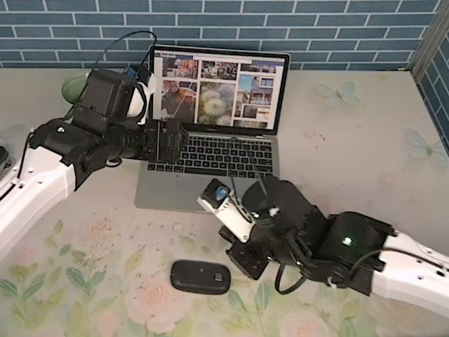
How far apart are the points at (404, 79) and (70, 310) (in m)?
0.994
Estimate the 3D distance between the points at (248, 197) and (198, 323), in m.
0.355
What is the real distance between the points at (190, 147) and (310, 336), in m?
0.446
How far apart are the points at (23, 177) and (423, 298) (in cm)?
44.5
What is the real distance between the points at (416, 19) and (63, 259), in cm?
98.1
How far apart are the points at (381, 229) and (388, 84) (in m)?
0.794
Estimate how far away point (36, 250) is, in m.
0.917
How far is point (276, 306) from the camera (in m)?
0.855
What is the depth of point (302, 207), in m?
0.574
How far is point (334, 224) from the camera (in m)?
0.564
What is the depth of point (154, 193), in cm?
100.5
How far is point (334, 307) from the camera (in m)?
0.857
